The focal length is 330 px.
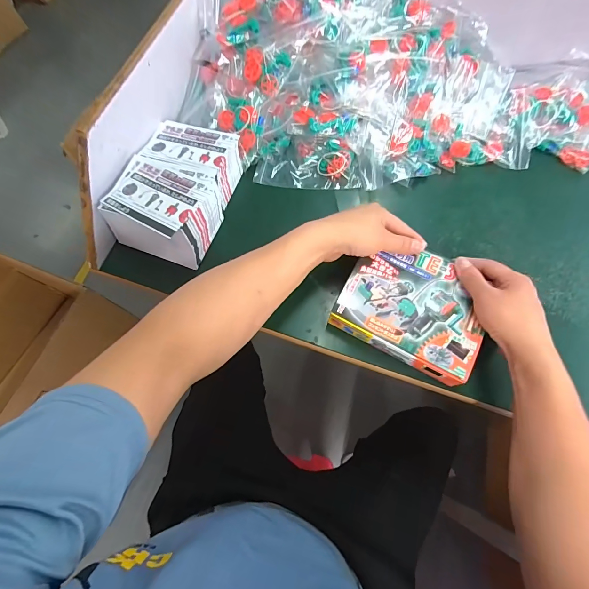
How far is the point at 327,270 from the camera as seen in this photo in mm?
460

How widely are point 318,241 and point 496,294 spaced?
0.671 ft

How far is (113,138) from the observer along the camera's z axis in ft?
1.393

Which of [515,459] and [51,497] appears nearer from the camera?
[51,497]

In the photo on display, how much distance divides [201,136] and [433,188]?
0.363 m

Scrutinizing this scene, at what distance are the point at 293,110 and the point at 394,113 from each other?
0.159 meters

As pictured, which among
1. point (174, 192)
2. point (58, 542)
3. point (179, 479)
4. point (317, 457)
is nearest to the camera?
point (58, 542)

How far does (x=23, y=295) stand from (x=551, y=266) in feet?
3.841

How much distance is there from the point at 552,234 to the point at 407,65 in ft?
1.110

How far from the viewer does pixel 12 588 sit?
151 mm

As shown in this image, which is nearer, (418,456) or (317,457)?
(418,456)

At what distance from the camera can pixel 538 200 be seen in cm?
49.5

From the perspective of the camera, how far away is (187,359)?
0.293 metres

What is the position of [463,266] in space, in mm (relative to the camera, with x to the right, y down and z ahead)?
(208, -35, 402)

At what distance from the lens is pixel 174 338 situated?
0.915ft

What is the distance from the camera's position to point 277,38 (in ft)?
1.728

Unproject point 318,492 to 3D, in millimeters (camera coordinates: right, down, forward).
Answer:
(43, 354, 585)

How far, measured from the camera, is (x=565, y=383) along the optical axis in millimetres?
319

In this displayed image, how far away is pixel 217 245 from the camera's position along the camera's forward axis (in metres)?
0.485

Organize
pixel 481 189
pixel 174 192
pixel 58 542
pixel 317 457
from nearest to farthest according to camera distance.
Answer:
pixel 58 542, pixel 174 192, pixel 481 189, pixel 317 457

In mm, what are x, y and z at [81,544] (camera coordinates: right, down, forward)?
(-124, 145, 190)

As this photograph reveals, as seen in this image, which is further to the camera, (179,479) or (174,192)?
(179,479)

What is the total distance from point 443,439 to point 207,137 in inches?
25.60
